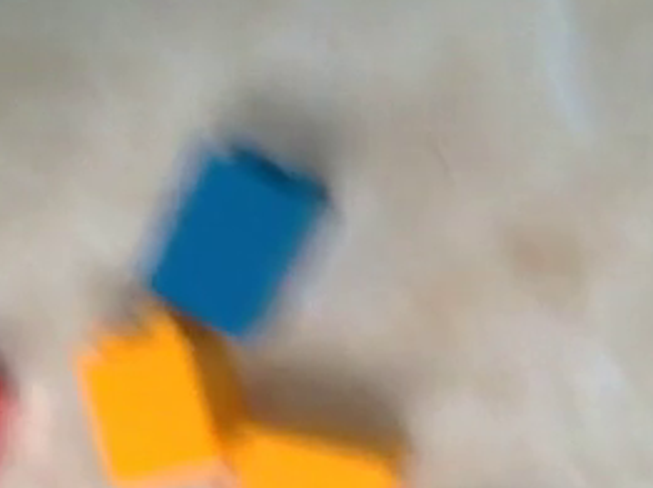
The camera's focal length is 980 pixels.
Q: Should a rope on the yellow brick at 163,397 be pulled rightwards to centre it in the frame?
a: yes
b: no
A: a
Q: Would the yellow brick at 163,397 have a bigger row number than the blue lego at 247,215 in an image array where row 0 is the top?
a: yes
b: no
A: a
